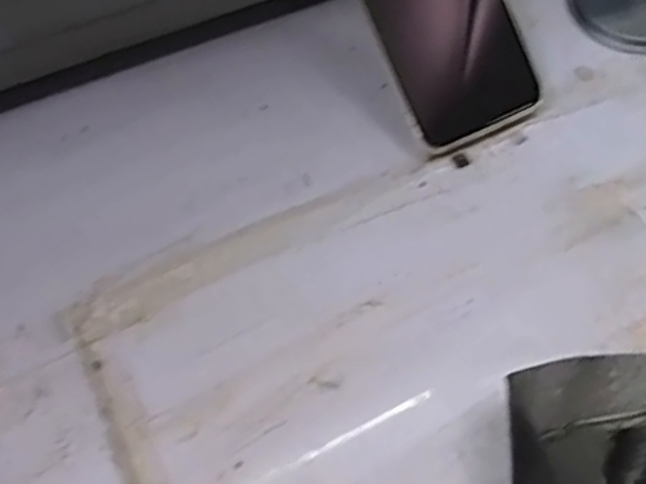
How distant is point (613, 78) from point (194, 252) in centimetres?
24.3

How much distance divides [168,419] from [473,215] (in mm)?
166

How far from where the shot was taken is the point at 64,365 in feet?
1.185

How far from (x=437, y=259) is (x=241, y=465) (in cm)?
12.5

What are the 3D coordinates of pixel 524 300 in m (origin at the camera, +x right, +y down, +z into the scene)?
(0.092, 0.027, 0.354)

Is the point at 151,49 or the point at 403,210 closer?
the point at 403,210

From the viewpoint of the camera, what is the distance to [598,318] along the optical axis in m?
0.346

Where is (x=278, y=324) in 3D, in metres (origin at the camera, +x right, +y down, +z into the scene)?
(-0.019, 0.037, 0.363)

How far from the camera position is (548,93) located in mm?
418

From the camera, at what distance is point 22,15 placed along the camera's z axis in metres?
0.424

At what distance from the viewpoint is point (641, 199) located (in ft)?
1.234

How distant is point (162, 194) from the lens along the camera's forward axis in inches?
16.11

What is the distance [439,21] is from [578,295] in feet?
0.500

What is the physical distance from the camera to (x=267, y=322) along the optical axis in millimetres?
364

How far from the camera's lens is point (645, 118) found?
40.7cm

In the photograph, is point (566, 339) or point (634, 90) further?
point (634, 90)

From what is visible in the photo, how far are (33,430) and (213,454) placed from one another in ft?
0.249

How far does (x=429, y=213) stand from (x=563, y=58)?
0.130 meters

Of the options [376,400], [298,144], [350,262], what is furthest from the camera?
[298,144]

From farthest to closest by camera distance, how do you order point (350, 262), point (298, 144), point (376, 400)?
point (298, 144), point (350, 262), point (376, 400)

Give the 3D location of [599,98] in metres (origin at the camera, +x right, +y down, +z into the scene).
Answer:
(0.150, -0.078, 0.417)

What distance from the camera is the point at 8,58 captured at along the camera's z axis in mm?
429
